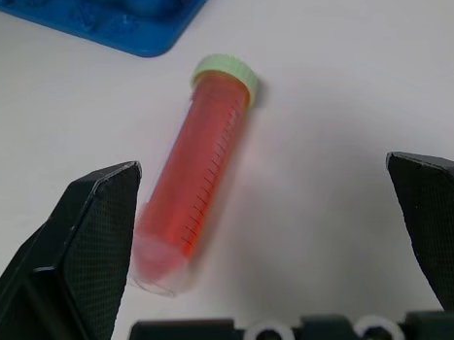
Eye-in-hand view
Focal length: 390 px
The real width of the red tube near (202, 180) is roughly three centimetres.
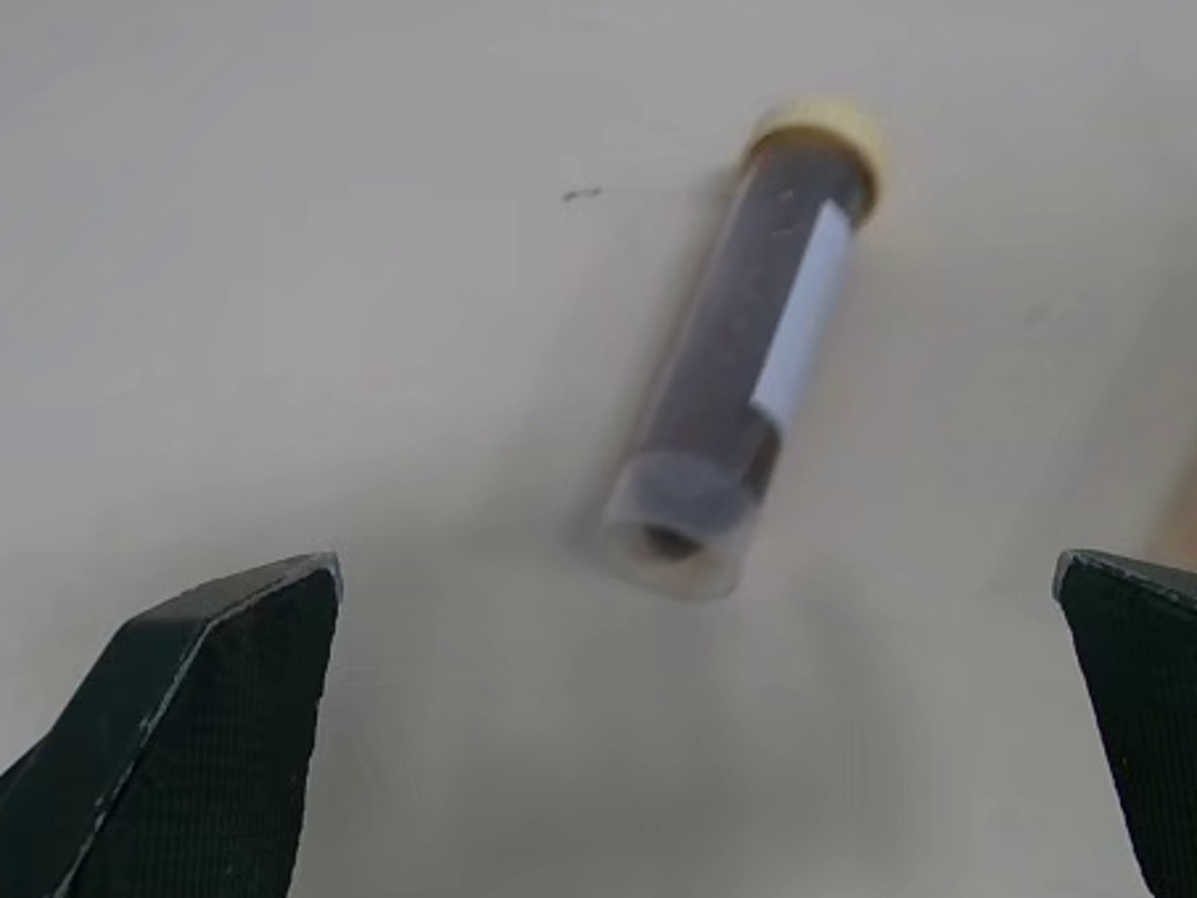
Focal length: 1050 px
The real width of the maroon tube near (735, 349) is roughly three centimetres.
